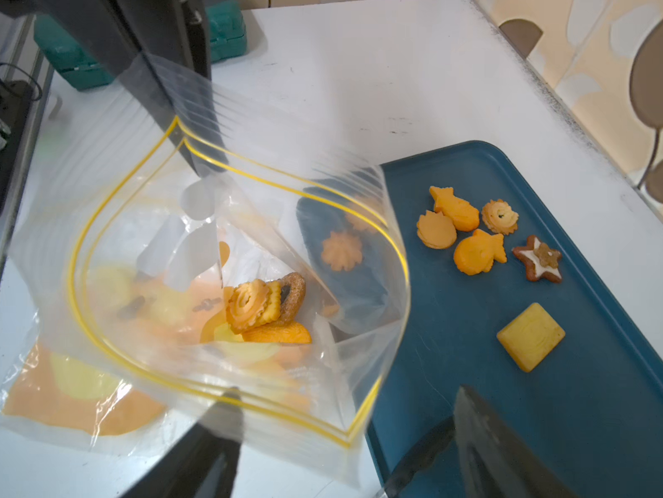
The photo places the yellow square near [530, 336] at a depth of 24.4 cm.
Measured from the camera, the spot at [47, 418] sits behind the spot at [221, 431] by 14.7 cm.
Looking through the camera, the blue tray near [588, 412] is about 23.1 cm away.
